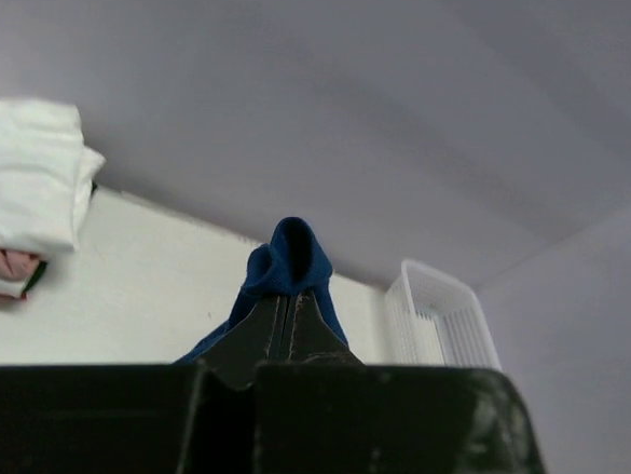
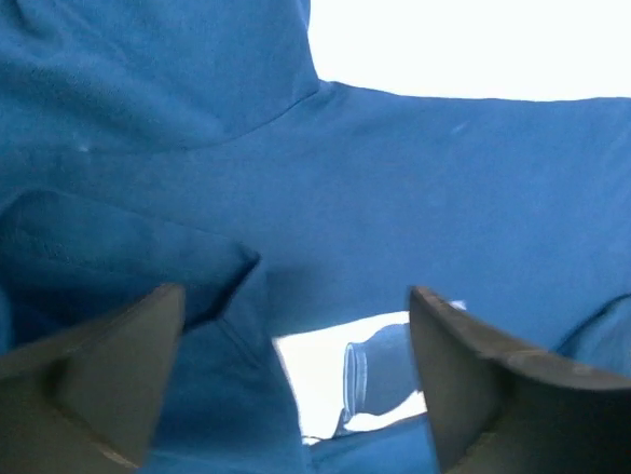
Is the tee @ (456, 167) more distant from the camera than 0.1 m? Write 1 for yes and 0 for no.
1
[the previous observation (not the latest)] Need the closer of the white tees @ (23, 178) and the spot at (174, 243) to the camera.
the white tees @ (23, 178)
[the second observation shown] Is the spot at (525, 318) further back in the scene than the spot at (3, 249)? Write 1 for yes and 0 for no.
1
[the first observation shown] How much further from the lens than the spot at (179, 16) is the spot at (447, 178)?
approximately 0.243 m
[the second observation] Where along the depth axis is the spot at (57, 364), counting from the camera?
approximately 0.078 m
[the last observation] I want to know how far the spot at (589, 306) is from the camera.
approximately 0.367 m
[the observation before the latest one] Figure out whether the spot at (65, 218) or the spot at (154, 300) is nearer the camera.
the spot at (65, 218)
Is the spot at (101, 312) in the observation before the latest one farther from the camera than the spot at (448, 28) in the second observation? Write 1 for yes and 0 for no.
1
